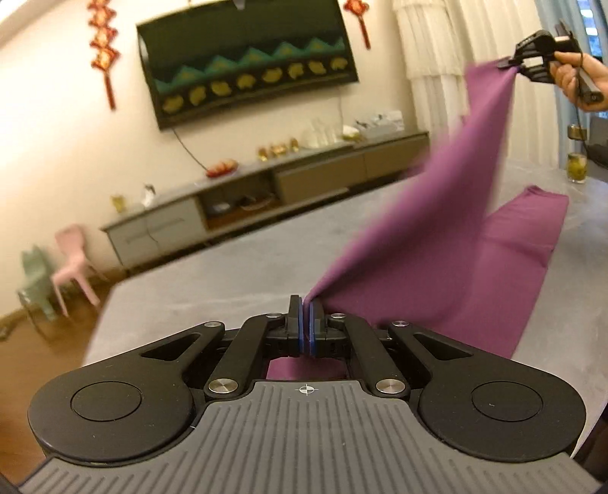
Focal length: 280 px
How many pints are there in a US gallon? There are eight pints in a US gallon.
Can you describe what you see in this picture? My gripper is in front of a grey table with a purple cloth on it, while a hand on the right holds another gripper lifting part of the cloth, in a room with a wall-mounted TV, a long low cabinet, red hanging decorations and two small chairs.
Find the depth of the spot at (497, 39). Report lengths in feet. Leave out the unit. 4.3
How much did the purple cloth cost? I can't tell what the cloth cost from a photo.
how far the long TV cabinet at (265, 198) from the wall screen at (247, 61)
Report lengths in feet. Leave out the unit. 3.1
